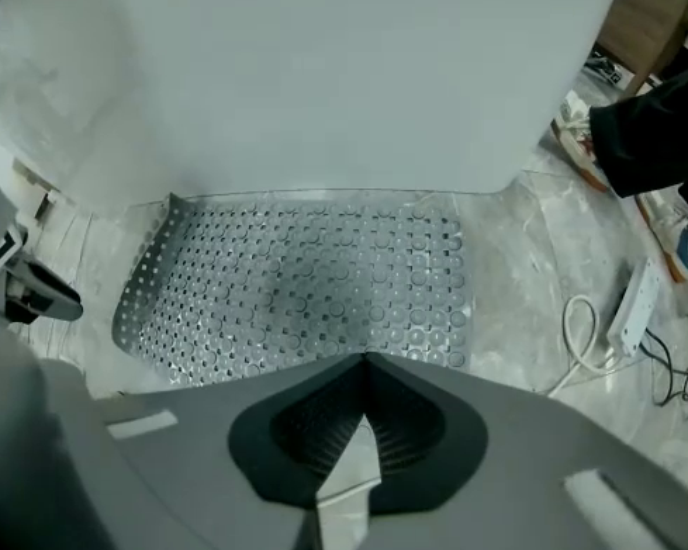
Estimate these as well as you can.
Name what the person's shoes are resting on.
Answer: the floor
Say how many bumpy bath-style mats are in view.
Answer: one
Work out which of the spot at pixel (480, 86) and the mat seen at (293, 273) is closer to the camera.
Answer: the spot at pixel (480, 86)
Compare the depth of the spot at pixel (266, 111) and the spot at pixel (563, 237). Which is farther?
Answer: the spot at pixel (563, 237)
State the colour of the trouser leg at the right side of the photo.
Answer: black
